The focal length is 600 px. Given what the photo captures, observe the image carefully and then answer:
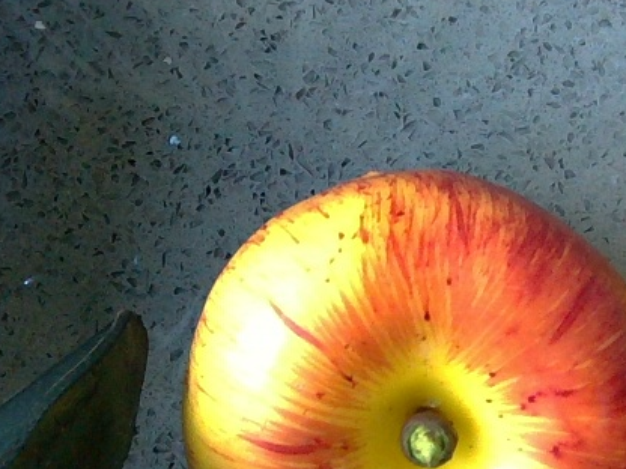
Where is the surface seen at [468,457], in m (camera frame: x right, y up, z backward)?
(0.019, -0.028, -0.075)

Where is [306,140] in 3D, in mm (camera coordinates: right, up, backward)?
(-2, 22, -143)

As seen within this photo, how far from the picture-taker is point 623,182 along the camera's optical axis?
0.474 feet

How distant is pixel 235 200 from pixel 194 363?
62mm

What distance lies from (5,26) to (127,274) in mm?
67

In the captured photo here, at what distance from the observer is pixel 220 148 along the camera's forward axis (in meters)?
0.142

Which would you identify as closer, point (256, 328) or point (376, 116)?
point (256, 328)

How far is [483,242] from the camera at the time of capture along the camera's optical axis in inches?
2.98

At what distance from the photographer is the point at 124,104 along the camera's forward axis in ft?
0.467

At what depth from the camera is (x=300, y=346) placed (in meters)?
0.074

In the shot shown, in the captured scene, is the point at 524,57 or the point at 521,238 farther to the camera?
the point at 524,57

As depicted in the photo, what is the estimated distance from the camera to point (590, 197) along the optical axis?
0.473 ft

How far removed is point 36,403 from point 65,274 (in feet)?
0.223

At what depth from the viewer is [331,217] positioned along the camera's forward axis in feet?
0.259

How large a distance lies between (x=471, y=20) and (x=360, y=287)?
99 mm

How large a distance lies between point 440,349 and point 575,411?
18 mm

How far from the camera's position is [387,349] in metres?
0.074

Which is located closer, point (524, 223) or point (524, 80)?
point (524, 223)

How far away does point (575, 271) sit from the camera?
7.6cm

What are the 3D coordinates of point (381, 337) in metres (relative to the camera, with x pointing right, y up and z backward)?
(0.008, -0.013, -0.074)

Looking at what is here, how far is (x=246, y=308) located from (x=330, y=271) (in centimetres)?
1.2
